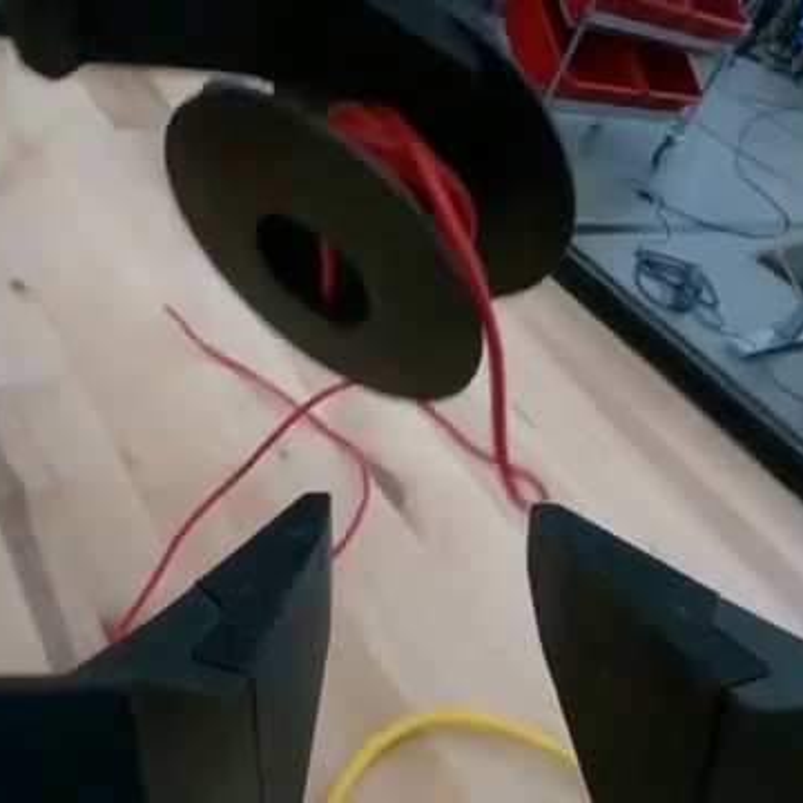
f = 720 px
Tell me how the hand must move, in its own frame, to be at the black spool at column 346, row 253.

left 0.5 in, up 1.5 in and forward 1.0 in

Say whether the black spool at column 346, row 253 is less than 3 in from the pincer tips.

yes

